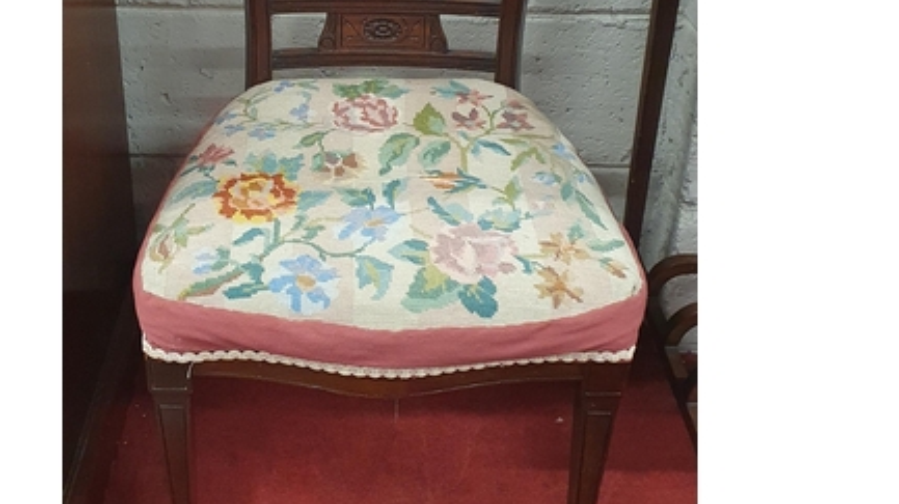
Estimate depth: the slender table leg at (x=652, y=84). Measure in m.
=> 1.99 m.
In this picture, how far from the camera is the embroidered seat cushion (m)?
=> 1.61 m.
What distance separates the surface at (x=480, y=102) from the camera (m)?
=> 1.82 m.
Is the surface at (x=304, y=108) nearer the camera than the surface at (x=154, y=75), or is it the reverse?
=> The surface at (x=304, y=108).
What's the z-distance of the surface at (x=536, y=289) from the camera (m)?
=> 1.58 m.
Roughly how far is the embroidered seat cushion at (x=385, y=235) from the slender table leg at (x=652, y=84) in the actual scene (m)?
=> 0.51 m.
